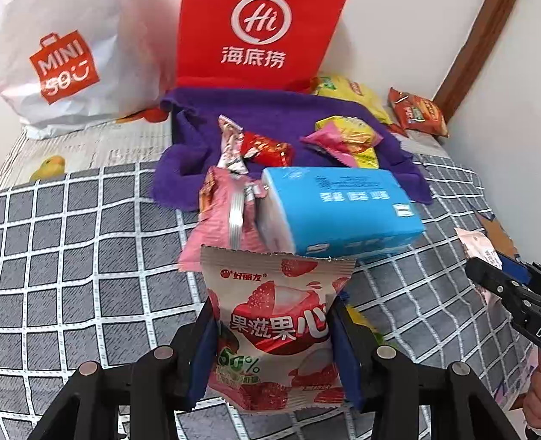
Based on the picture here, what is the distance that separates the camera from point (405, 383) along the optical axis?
55mm

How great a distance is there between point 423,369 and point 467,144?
759 mm

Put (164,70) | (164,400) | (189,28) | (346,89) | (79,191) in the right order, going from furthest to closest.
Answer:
(346,89)
(164,70)
(189,28)
(79,191)
(164,400)

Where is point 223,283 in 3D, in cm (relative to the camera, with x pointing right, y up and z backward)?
(-1.8, -2.5, -9.9)

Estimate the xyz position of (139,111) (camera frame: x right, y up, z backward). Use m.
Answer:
(-0.203, 0.170, -0.348)

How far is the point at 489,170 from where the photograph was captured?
50.9 centimetres

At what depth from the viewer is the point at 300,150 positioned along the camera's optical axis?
1.145 feet

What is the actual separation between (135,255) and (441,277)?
1.130 ft

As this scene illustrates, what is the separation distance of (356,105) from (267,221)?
1.109ft

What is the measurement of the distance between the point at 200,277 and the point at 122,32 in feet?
1.004

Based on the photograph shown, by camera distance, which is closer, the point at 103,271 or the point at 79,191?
the point at 103,271

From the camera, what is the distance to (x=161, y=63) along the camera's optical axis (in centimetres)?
33.8

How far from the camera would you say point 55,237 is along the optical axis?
7.66 inches

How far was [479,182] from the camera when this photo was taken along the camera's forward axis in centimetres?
50.2

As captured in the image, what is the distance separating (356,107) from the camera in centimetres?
43.6

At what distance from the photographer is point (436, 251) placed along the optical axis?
30.0 cm

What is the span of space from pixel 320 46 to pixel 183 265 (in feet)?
1.211

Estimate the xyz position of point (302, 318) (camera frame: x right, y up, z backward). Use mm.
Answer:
(12, -37, -93)

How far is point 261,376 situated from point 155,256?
16.4cm

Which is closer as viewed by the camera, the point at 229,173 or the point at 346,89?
the point at 229,173

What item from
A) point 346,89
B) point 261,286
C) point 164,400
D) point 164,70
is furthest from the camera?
point 346,89

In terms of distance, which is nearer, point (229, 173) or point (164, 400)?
point (164, 400)

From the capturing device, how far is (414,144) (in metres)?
0.484
